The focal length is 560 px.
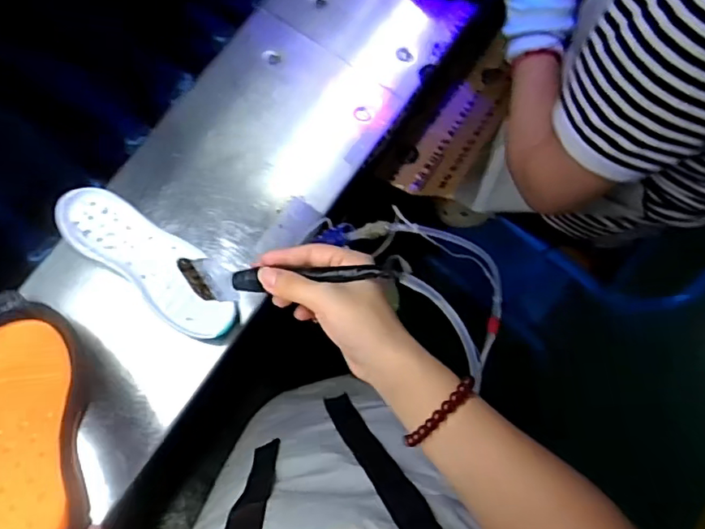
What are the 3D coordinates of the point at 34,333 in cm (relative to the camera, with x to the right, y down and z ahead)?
(-31.7, 6.8, 52.9)

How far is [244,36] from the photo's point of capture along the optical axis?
70.9cm

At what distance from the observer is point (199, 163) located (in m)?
0.68

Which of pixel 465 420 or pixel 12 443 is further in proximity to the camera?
pixel 12 443

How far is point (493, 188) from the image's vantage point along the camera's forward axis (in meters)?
0.84

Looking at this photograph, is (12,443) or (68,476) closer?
(68,476)

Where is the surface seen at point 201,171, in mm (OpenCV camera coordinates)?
(-191, -116, 687)

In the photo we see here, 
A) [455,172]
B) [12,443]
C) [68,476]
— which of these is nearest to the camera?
[68,476]

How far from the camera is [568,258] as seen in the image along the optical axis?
3.037ft

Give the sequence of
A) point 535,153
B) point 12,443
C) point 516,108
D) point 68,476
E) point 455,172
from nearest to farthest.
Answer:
point 68,476
point 12,443
point 535,153
point 516,108
point 455,172

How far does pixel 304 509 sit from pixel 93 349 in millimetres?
309

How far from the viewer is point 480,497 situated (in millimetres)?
341

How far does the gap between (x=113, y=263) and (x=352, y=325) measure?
0.37 meters

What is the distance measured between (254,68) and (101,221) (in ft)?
0.89

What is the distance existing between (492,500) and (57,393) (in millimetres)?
382

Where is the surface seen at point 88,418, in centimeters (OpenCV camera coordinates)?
(-28.9, 16.8, 58.4)

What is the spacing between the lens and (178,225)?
652mm

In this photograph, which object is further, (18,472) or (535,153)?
(535,153)

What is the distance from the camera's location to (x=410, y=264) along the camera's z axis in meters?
0.73

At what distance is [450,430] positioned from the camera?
0.35 metres

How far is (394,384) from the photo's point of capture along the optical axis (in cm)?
35.9

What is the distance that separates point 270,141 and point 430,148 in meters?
0.24

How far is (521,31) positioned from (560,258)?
1.216 ft
